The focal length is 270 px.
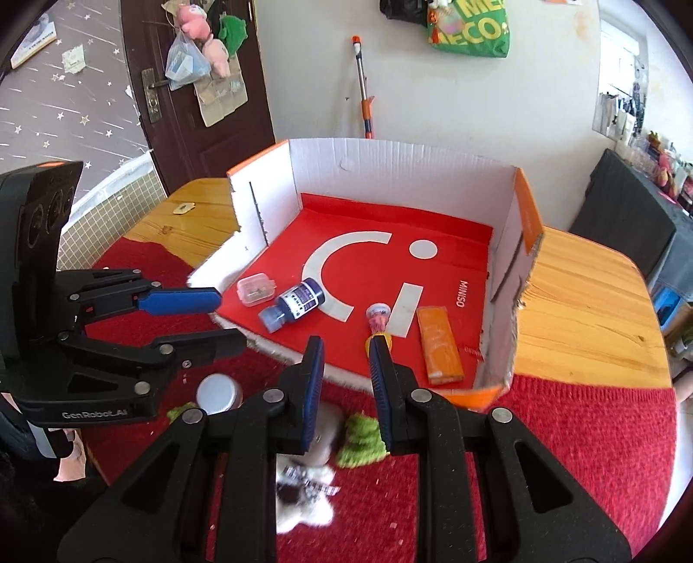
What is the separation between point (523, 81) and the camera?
69.2 cm

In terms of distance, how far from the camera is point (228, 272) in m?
0.274

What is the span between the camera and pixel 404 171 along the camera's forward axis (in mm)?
280

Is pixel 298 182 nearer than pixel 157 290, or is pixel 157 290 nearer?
pixel 157 290

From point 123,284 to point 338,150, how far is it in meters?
0.265

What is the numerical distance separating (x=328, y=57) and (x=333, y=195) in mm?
1183

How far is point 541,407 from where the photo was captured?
6.07 inches

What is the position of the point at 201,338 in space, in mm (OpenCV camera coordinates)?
(-74, 31, 121)

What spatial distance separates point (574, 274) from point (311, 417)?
0.359 meters

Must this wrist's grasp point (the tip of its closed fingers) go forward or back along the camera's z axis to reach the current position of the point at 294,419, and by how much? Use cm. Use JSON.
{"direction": "back", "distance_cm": 5.8}

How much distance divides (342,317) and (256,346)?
8.6cm

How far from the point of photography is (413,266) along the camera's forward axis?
0.907 ft

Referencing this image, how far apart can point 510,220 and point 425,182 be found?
103 mm

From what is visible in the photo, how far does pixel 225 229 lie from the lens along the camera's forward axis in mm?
376

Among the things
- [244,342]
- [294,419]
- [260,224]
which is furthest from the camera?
[260,224]

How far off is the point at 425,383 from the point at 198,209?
1.540ft

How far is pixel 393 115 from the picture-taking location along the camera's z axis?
3.645 feet

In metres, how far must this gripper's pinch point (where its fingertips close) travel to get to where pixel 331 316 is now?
0.111

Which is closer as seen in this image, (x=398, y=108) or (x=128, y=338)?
(x=128, y=338)

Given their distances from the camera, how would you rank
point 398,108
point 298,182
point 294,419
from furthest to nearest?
point 398,108
point 298,182
point 294,419

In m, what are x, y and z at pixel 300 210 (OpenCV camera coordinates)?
(-0.063, -0.096, 0.373)

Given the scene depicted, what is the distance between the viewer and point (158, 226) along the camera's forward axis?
42.2 centimetres

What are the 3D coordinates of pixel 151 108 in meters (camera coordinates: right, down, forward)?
(-0.807, -0.704, 0.728)

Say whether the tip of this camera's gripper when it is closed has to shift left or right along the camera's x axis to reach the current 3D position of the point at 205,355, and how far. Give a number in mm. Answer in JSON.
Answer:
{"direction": "left", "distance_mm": 73}

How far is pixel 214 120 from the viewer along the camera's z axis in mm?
1045

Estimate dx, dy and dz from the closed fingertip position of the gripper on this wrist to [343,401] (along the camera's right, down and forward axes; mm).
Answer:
(-2, 57, 57)
